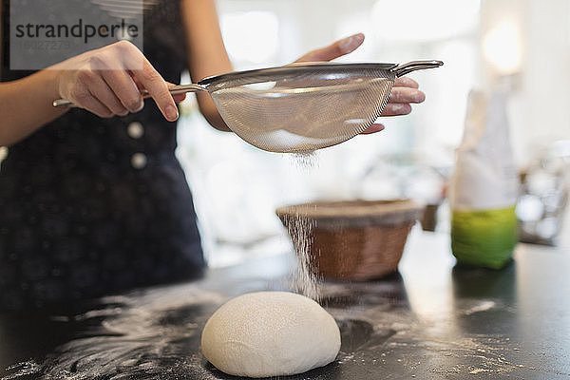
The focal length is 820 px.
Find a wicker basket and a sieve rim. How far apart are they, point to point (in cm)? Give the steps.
Wicker basket: at (351, 236), depth ≈ 115.2 cm
Sieve rim: at (296, 71), depth ≈ 83.3 cm
Gap across the image ≈ 20.1 cm
Depth gap = 115.2 - 83.3 = 31.9 cm
Distance = sqrt(gap across the image^2 + depth gap^2) = sqrt(20.1^2 + 31.9^2) = 37.7 cm
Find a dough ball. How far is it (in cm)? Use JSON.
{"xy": [270, 335], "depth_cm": 88.8}
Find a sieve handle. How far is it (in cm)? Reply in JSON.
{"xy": [142, 93], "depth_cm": 91.4}
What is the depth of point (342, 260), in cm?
117.6
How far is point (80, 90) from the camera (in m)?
0.892
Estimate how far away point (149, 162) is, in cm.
132.1
